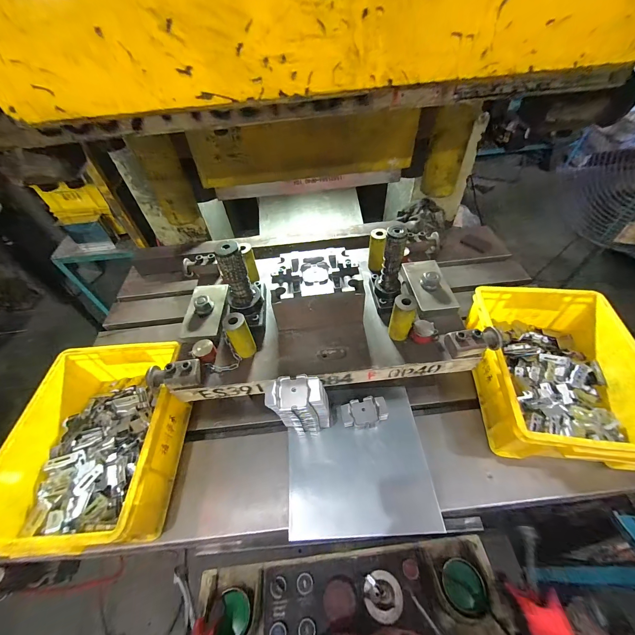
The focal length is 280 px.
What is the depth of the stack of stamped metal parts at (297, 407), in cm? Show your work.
Edges: (264, 403), (329, 403)
True size ≈ 11.7 cm
Size in pixels = 329 - 264 = 65 px
Distance = focal length × true size / size in pixels = 280 × 11.7 / 65 = 50.4 cm
